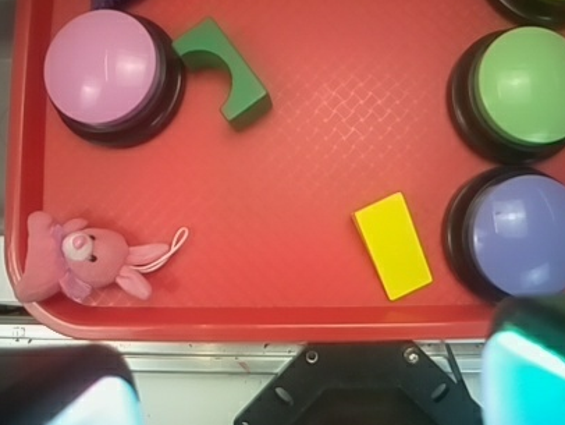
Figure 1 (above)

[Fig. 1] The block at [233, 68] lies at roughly 27.3 centimetres from the camera.
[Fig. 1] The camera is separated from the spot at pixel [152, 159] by 30.2 centimetres.
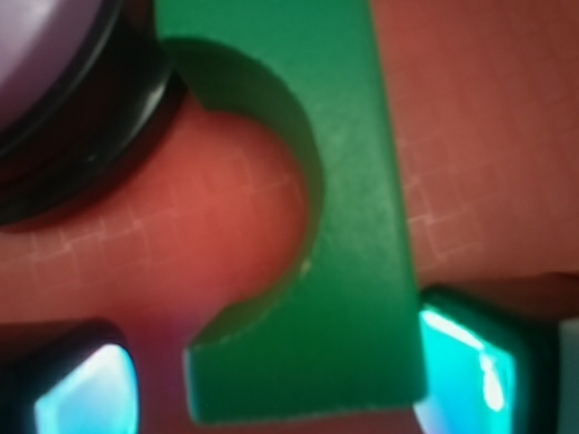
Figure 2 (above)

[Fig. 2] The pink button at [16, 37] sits 4.8 centimetres from the camera.
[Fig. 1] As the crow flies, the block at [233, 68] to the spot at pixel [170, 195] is 9.0 centimetres.
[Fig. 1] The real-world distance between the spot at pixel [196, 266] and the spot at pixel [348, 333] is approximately 10.4 centimetres.
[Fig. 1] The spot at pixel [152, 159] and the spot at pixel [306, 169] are 10.0 centimetres apart.
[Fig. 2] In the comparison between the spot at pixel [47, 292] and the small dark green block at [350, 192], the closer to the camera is the small dark green block at [350, 192].
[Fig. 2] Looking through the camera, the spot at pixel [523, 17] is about 8.1 centimetres away.
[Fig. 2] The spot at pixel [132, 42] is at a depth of 6.1 centimetres.
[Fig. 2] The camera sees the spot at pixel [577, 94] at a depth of 7.9 centimetres.
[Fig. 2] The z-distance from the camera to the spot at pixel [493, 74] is 7.9 centimetres.
